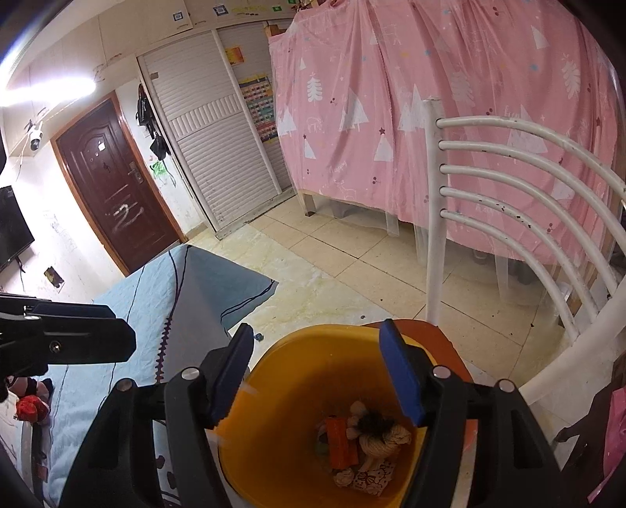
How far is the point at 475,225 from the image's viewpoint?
0.276m

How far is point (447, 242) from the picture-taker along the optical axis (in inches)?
45.28

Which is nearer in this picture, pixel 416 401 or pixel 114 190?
pixel 416 401

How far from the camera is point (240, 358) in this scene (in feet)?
0.321

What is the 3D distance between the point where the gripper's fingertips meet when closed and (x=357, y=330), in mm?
148

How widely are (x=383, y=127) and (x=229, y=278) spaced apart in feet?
3.402

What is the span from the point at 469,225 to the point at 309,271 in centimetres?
116.9

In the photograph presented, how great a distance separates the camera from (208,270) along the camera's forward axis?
0.382m

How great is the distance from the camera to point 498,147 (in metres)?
0.190

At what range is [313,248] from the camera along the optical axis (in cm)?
159.8

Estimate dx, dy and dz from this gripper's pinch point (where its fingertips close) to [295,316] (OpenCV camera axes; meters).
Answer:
(-0.097, 0.216, 1.064)

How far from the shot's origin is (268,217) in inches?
87.16

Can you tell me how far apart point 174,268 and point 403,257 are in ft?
3.958

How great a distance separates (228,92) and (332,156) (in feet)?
4.254

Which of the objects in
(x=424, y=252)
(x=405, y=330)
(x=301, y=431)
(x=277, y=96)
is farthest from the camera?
(x=277, y=96)

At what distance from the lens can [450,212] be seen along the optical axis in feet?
1.051

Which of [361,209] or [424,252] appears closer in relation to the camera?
[424,252]

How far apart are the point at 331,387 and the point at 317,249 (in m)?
1.279

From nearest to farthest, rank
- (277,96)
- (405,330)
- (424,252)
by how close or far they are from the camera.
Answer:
(405,330), (424,252), (277,96)

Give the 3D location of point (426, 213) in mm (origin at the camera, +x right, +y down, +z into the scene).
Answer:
(514, -242, 1002)

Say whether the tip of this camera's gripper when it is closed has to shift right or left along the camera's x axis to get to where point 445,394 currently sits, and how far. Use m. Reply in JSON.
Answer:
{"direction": "right", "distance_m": 0.041}

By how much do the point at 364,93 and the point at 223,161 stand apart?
1430mm

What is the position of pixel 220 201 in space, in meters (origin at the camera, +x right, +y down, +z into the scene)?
(-0.866, -0.606, 2.047)

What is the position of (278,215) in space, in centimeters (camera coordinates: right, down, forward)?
(-33.2, -48.1, 219.8)

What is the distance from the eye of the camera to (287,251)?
5.468 ft

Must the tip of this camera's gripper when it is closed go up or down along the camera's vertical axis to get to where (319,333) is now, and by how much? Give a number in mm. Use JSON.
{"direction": "down", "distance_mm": 44}

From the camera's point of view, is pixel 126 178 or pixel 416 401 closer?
pixel 416 401
